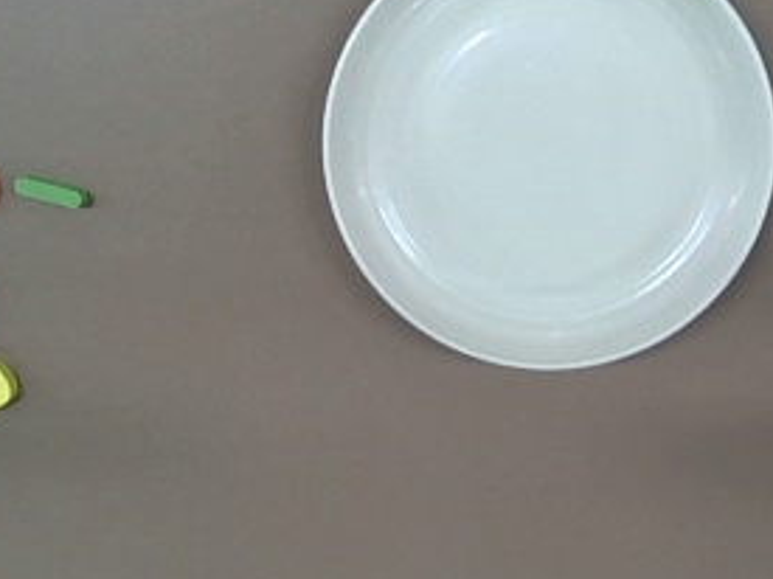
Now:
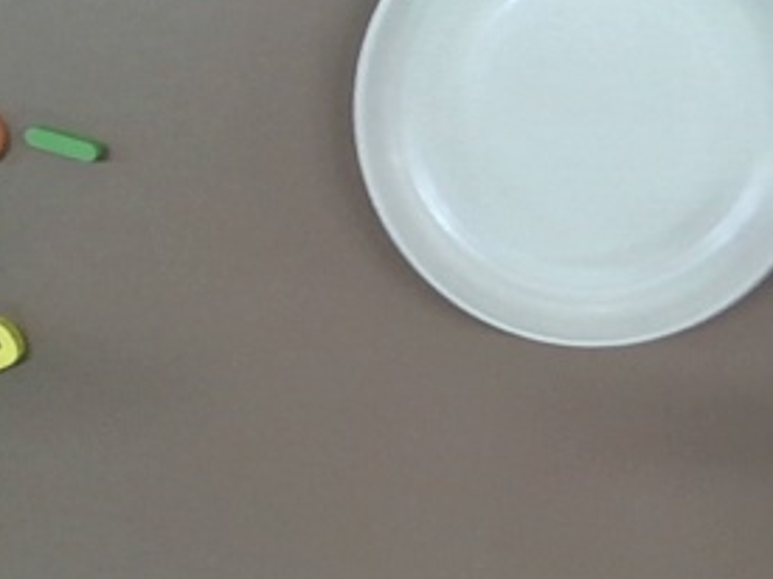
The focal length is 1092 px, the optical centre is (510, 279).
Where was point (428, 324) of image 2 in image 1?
[401, 354]
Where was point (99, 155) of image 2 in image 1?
[85, 202]
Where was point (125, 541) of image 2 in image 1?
[117, 572]
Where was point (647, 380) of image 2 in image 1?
[613, 402]
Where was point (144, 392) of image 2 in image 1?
[132, 427]
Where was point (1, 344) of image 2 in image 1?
out of view
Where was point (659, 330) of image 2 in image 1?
[620, 352]
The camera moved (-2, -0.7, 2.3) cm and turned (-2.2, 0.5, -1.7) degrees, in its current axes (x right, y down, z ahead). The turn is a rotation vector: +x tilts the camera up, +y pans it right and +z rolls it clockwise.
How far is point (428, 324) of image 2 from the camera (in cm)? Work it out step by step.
Match in image 1: (401, 354)
Lens distortion: small
Without the rotation = (401, 354) rotated by (2.2, -0.5, 1.7) degrees = (390, 309)
Shift in x = 390 - 428 = -38 px
Pixels from centre = 390 - 510 = -120 px
Depth = (focal length × move right - pixels from centre × move ahead) / shift = (1092 × (-2) - (-120) × 2.3) / (-38) = (-2184 - (-276)) / (-38) = -1908 / (-38) = 50.2 cm
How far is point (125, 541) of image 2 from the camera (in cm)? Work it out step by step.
Match in image 1: (117, 572)
Lens distortion: small
Without the rotation = (117, 572) rotated by (2.2, -0.5, 1.7) degrees = (102, 517)
Shift in y = 517 - 541 = -24 px
Pixels from centre = 517 - 279 = 238 px
Depth = (focal length × move down - pixels from centre × move ahead) / shift = (1092 × (-0.7) - 238 × 2.3) / (-24) = (-764.4 - 547.4) / (-24) = -1311.8 / (-24) = 54.7 cm
